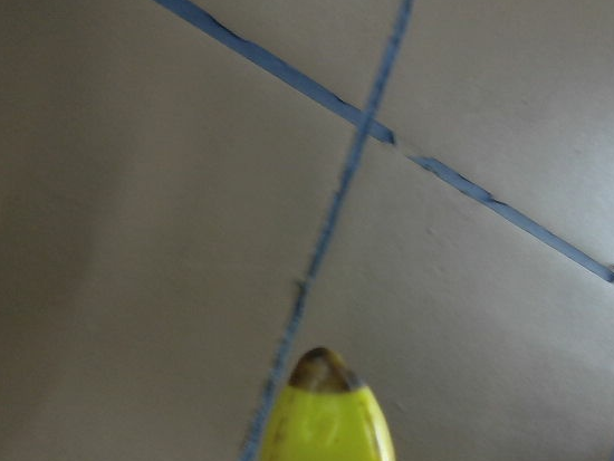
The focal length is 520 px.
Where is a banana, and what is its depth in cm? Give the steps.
Position in the image: (326, 452)
Endpoints: (267, 429), (387, 429)
Size in the image = 387 − 267 = 120 px
True size ≈ 3.4 cm
Distance = focal length × true size ÷ size in the image = 520 × 3.4 ÷ 120 = 14.7 cm
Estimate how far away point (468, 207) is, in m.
0.379
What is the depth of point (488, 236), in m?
0.392
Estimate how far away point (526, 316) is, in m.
0.423
